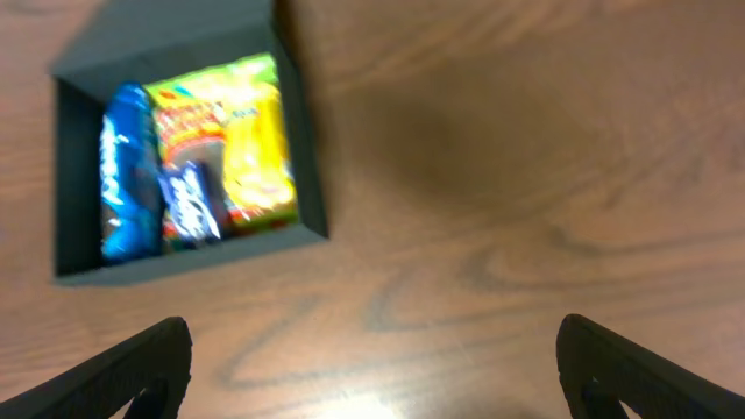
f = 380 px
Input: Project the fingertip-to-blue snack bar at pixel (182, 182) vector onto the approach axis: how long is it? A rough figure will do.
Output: 214 mm.
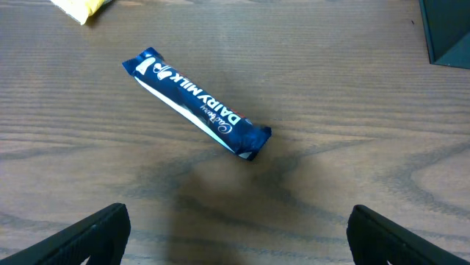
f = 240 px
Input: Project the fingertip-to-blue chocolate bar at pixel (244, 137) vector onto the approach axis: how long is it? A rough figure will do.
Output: 99 mm.
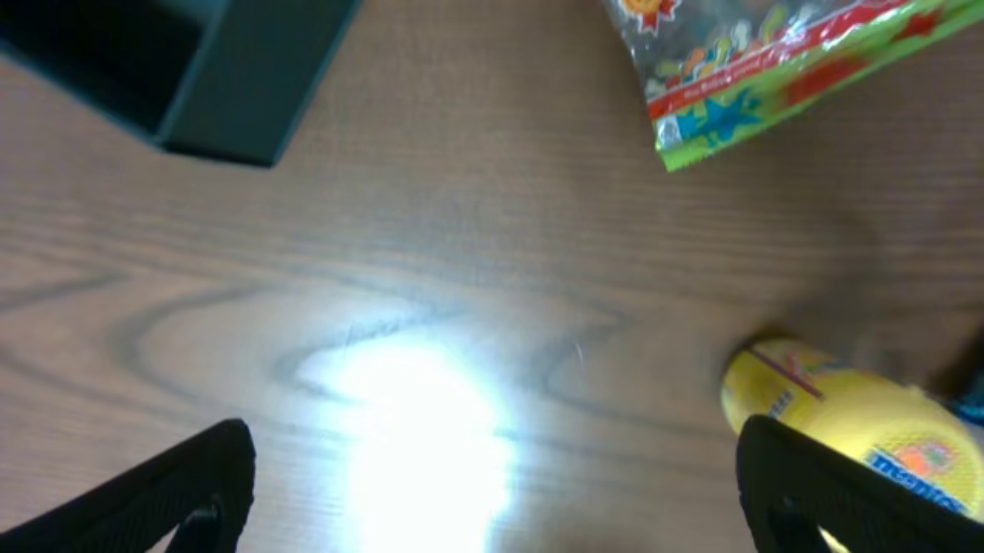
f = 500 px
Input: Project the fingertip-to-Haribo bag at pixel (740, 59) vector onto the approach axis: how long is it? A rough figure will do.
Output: 154 mm.
